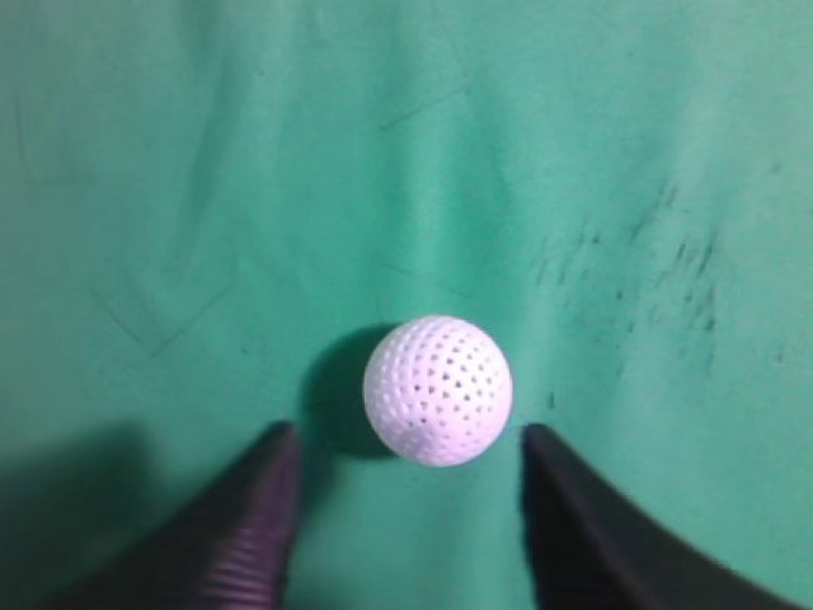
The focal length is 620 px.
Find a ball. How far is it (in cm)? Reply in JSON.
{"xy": [438, 390], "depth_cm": 15.5}
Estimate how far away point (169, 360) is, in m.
0.199
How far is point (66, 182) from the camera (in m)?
0.198
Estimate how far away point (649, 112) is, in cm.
18.8
